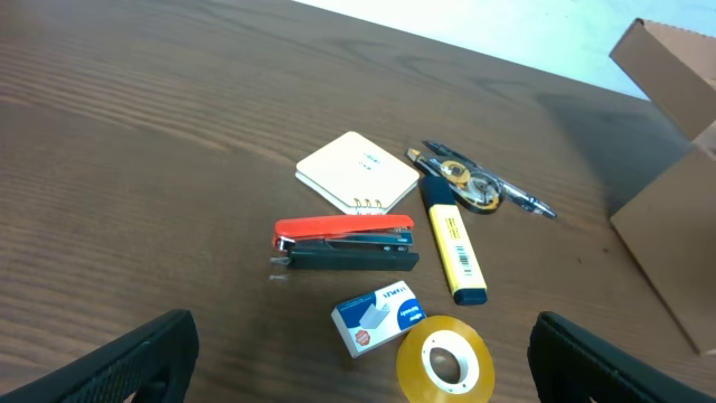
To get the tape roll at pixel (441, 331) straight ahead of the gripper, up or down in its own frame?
down
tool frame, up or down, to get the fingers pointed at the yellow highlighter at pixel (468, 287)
down
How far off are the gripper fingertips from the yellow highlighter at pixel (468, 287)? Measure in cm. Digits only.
17.6
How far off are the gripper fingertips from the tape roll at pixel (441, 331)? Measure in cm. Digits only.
14.3
